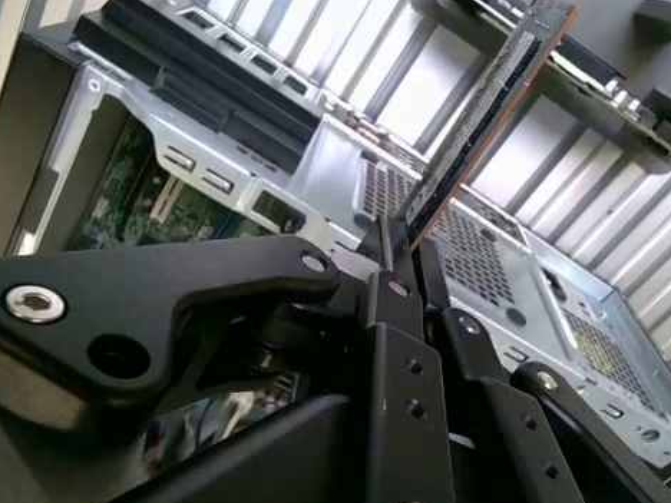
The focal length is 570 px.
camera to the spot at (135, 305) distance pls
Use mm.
76 mm.
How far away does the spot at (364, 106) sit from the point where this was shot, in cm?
36.1 cm.
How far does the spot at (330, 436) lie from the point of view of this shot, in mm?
78 mm.
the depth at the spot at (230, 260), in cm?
9.8 cm.
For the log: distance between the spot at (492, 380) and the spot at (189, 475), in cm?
5.6 cm.
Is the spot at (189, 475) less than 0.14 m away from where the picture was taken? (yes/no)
Yes.
